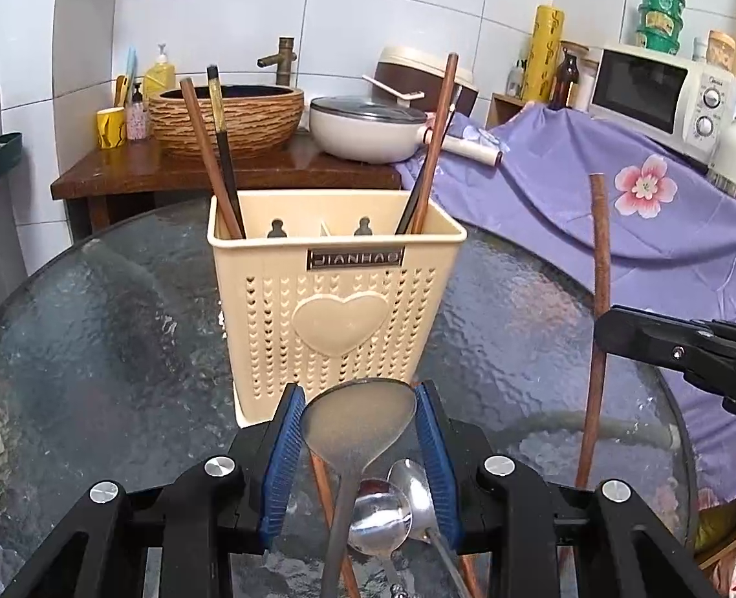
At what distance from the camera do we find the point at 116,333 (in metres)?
0.329

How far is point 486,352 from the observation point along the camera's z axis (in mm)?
388

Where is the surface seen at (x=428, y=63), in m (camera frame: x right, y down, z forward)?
(0.168, -0.641, 0.940)

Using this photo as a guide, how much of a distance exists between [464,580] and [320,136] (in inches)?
34.24

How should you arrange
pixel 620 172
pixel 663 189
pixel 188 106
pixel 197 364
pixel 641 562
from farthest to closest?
1. pixel 620 172
2. pixel 663 189
3. pixel 197 364
4. pixel 188 106
5. pixel 641 562

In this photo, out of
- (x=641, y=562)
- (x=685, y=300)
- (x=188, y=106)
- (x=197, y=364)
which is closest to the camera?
(x=641, y=562)

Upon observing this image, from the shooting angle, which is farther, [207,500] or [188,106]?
[188,106]

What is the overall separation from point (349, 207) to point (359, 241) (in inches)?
2.80

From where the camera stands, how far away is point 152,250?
0.461 metres

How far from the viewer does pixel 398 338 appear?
0.257 m

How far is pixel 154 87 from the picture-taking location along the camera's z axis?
89.1 centimetres

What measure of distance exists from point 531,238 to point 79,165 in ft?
3.495

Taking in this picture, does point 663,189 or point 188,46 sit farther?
point 188,46

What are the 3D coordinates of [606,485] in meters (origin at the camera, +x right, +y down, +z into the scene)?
(0.051, 0.040, 0.067)

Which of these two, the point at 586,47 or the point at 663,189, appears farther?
the point at 586,47

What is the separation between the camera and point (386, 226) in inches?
10.95

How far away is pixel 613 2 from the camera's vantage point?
81.1cm

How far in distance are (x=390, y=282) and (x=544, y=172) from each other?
0.852 m

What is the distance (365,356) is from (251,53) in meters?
1.114

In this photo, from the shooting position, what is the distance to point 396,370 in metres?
0.276

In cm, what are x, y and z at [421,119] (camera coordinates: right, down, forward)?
(12.3, -40.8, 83.3)

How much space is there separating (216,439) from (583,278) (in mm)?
747

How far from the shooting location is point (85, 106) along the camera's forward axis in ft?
2.442
